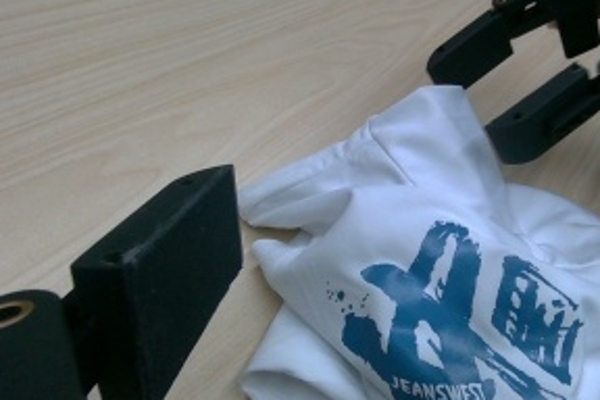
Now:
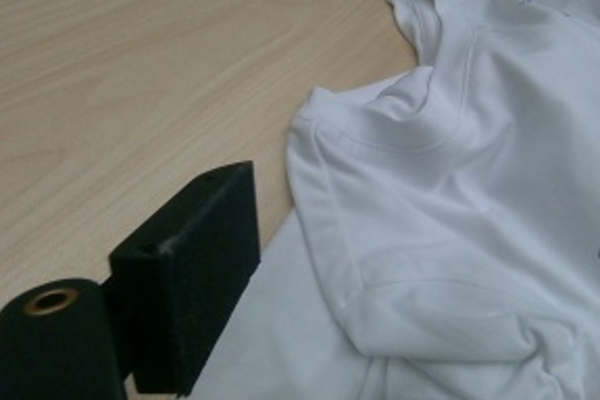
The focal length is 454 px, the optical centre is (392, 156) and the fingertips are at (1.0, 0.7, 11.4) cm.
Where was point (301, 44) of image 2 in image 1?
[342, 96]
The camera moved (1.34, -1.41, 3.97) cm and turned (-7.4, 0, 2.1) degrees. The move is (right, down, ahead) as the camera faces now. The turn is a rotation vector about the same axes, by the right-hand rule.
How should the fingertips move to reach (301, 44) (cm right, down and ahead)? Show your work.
Same point in image 1: (342, 96)
Lens distortion: small
With the camera's turn undone = (342, 96) rotated by (7.4, 0, -2.1) degrees = (337, 37)
Disparity in x = 337 - 301 = 36 px
Pixels from centre = 337 - 392 = -55 px
Depth = (focal length * move right - pixels from centre * move ahead) / disparity = (454 * 1.34 - (-55) * 3.97) / 36 = (608.36 - (-218.35)) / 36 = 826.71 / 36 = 23.0 cm
Right of the camera = (x - centre x) * depth / focal length = (301 - 392) * 23.0 / 454 = -4.6 cm
Down from the camera = (y - centre y) * depth / focal length = (44 - 156) * 23.0 / 454 = -5.7 cm
Offset = (right, down, depth) - fingertips = (-4.6, -5.7, 23.0) - (1.0, 0.7, 11.4) = (-5.6, -6.4, 11.6) cm
Between the fingers? no
